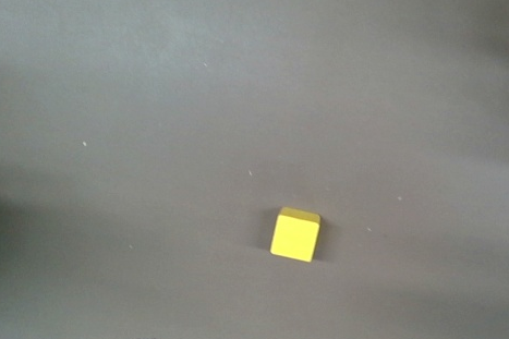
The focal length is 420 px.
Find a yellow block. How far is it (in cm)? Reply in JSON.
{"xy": [297, 228], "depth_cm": 50.0}
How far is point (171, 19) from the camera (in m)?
0.51
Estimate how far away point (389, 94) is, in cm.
50.9
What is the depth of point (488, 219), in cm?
53.0
